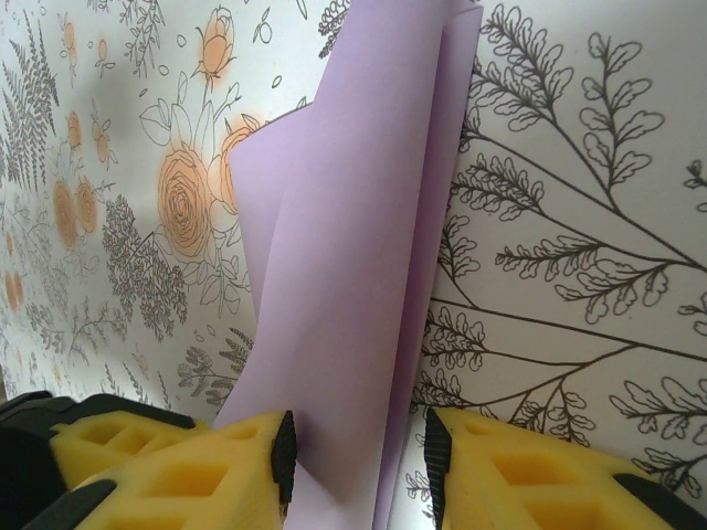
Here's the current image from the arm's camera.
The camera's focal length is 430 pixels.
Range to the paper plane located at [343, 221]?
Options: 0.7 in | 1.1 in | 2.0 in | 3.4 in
3.4 in
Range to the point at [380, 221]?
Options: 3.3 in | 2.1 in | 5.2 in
3.3 in
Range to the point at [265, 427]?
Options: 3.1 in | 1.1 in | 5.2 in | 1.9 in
3.1 in
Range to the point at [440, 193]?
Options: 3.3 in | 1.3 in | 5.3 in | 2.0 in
3.3 in
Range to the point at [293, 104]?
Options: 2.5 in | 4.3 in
4.3 in
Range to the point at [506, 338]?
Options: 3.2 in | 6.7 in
3.2 in
